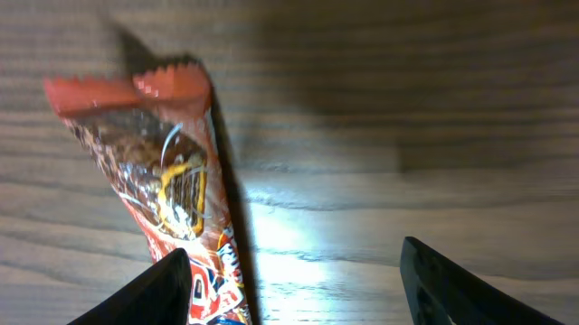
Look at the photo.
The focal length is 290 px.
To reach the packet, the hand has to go left.
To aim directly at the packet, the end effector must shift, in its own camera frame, up.
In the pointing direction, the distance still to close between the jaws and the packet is 3 centimeters.
